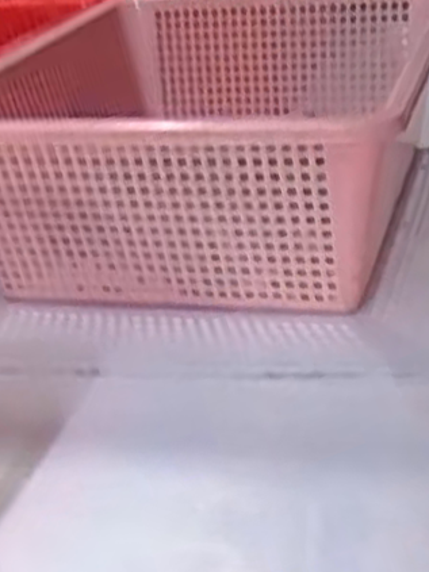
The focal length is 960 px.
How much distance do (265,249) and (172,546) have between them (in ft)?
0.69

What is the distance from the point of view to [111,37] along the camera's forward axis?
0.86m

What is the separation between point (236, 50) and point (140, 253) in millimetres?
330

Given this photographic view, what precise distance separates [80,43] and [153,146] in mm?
309

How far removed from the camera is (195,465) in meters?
0.46

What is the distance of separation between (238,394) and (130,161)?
146 millimetres

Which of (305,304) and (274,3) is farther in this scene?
(274,3)

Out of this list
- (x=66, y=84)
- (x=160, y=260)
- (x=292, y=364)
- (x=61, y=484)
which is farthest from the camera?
(x=66, y=84)

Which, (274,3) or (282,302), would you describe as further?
(274,3)

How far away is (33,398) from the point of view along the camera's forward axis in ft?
1.76

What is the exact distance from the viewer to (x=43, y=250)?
2.035 feet

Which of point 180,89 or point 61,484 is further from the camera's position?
point 180,89

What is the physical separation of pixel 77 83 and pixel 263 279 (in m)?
0.32

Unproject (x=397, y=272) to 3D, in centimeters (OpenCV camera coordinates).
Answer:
(12.0, -0.8, 62.8)

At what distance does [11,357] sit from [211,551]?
0.694ft

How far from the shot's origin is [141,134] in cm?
53.5

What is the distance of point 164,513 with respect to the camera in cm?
43.7

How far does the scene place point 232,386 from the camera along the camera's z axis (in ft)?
1.71

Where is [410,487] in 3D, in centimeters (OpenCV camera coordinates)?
(9.2, 9.4, 43.5)

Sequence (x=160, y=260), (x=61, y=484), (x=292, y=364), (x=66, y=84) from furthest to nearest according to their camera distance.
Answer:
(x=66, y=84) > (x=160, y=260) > (x=292, y=364) > (x=61, y=484)

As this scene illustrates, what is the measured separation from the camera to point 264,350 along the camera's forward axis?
56.1 centimetres

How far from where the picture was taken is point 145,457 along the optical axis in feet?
1.54

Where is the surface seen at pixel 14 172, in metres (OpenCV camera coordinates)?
(-0.117, -0.065, 0.584)
